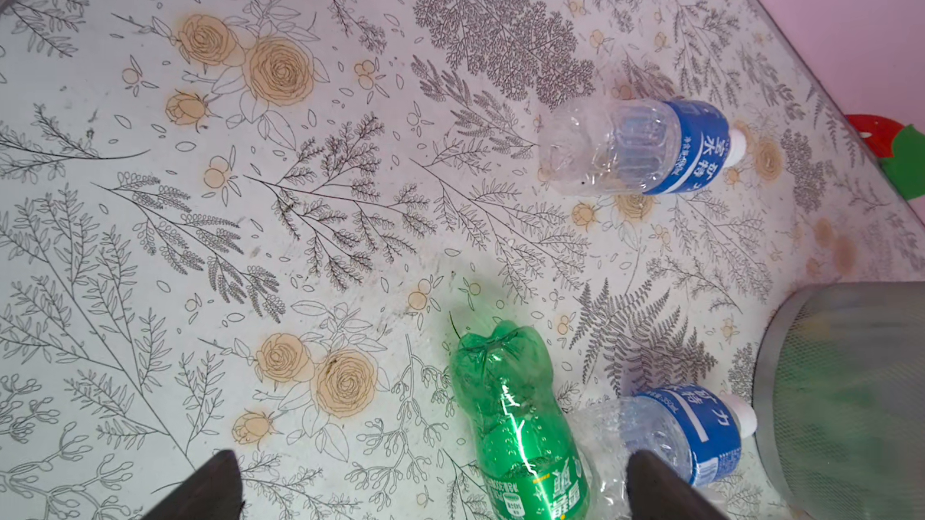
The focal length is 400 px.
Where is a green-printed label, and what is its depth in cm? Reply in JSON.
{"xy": [533, 501], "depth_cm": 22.5}
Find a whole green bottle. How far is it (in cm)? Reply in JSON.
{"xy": [530, 465], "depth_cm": 22.5}
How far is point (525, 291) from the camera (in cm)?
29.3
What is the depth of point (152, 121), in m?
0.218
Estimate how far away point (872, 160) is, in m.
0.447
